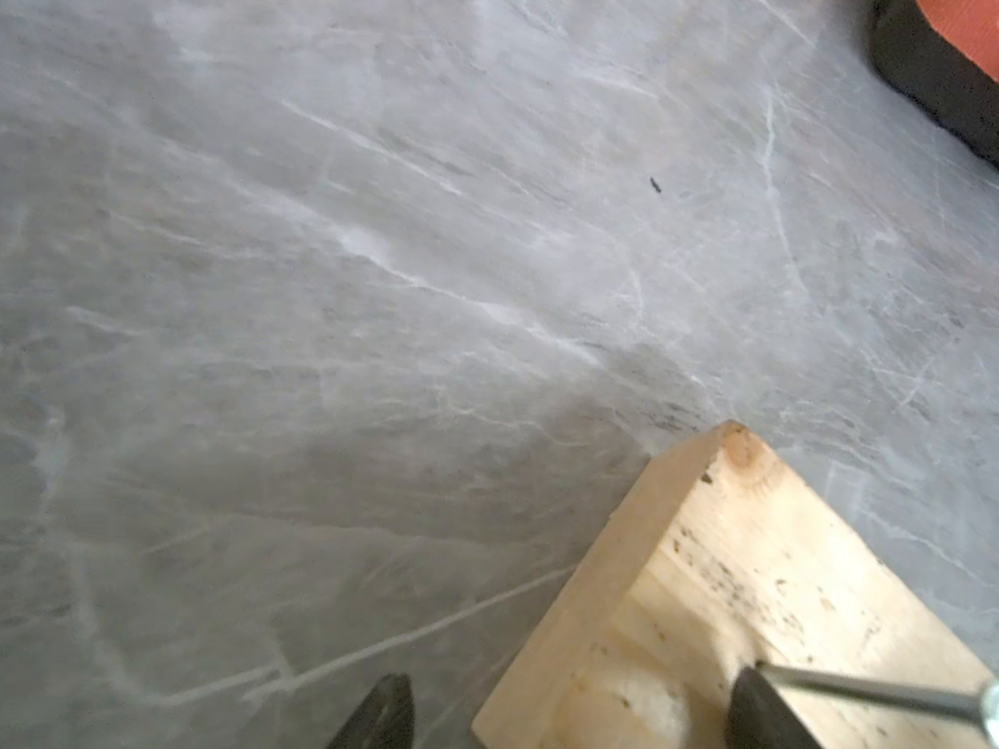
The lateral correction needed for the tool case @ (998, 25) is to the right.
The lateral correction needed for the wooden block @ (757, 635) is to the right.
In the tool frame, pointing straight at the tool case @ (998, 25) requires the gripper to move up.
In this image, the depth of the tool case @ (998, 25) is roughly 0.221 m.
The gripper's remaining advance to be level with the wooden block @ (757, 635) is 0.011 m.
